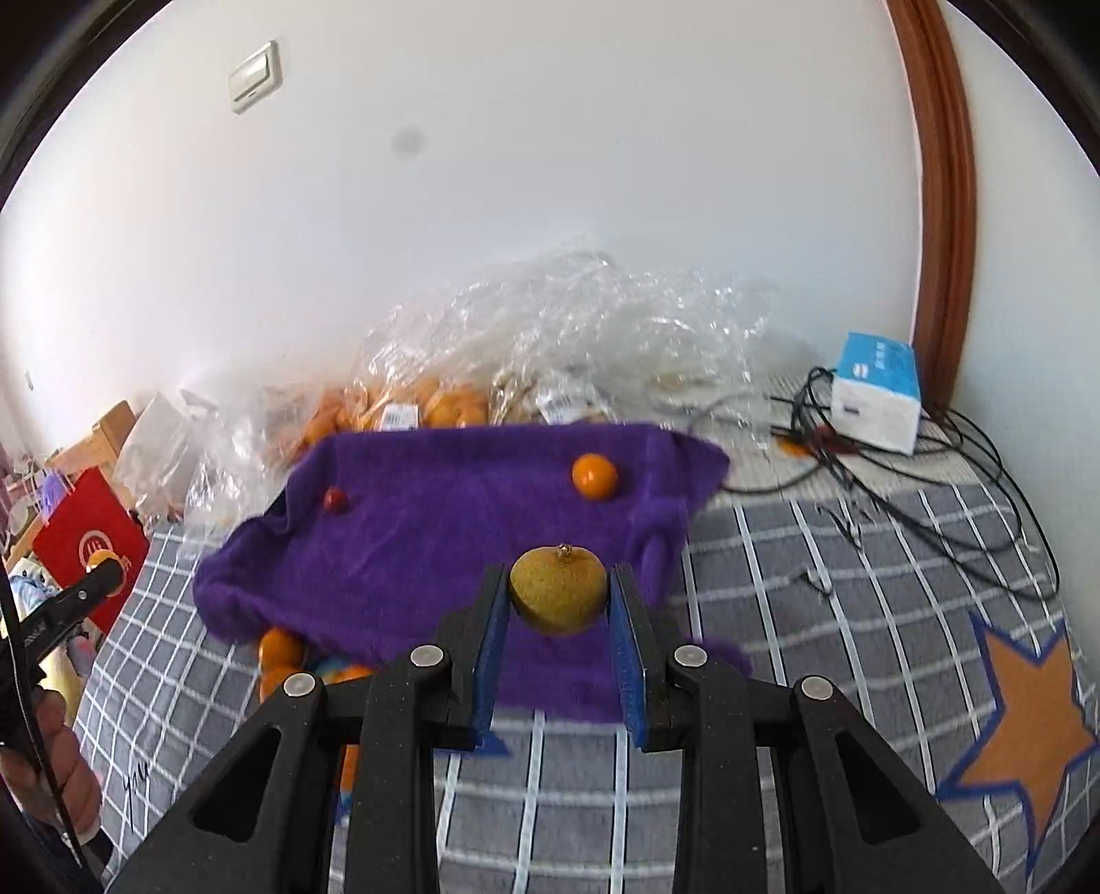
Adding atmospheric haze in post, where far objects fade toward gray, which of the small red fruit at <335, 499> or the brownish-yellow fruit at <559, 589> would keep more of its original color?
The brownish-yellow fruit.

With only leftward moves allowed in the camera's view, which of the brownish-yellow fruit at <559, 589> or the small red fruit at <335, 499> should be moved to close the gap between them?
The brownish-yellow fruit.

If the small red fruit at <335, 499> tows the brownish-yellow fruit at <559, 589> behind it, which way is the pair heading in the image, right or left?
Left.

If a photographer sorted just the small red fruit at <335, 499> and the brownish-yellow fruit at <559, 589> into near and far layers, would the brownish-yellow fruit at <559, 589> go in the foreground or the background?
The foreground.

